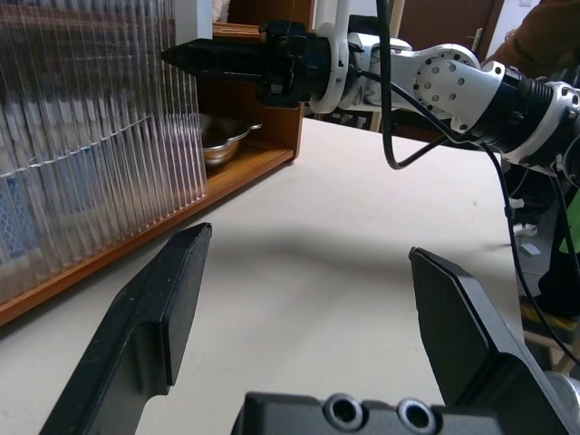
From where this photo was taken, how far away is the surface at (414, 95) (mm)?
Along the camera's viewing axis, the surface at (414, 95) is 280 mm out.

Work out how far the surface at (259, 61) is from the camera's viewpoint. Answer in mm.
The depth of the surface at (259, 61) is 257 mm.

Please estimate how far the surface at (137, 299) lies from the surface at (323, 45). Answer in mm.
distance from the surface at (137, 299) to the surface at (323, 45) is roughly 244 mm

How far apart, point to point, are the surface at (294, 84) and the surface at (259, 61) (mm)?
The estimated distance from the surface at (259, 61) to the surface at (294, 84) is 30 mm.

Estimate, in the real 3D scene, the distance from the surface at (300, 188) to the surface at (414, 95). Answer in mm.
The surface at (414, 95) lies at a distance from the surface at (300, 188) of about 185 mm.

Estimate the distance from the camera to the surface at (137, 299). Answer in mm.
From the viewpoint of this photo, the surface at (137, 299) is 70 mm away.

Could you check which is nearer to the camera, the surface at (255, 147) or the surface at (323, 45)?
Comparing the surface at (255, 147) and the surface at (323, 45), the smaller distance from the camera belongs to the surface at (323, 45).

